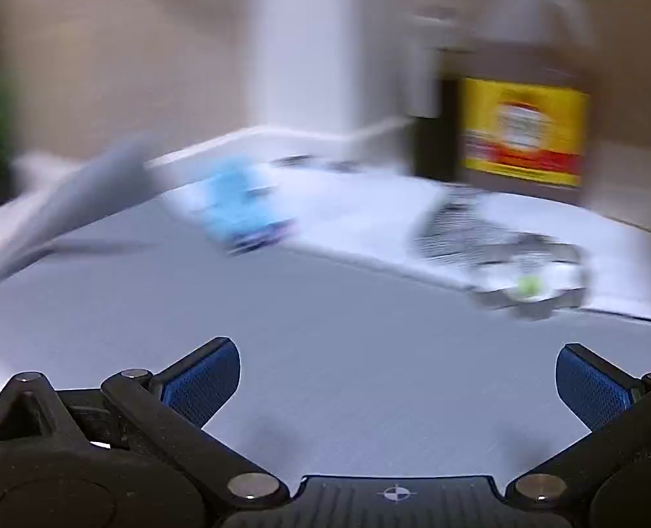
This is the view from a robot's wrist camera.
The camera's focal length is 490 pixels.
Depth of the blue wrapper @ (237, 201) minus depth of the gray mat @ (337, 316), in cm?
12.4

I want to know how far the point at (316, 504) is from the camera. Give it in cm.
5.6

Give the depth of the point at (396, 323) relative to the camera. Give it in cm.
29.8

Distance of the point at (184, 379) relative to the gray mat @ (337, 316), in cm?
21.1

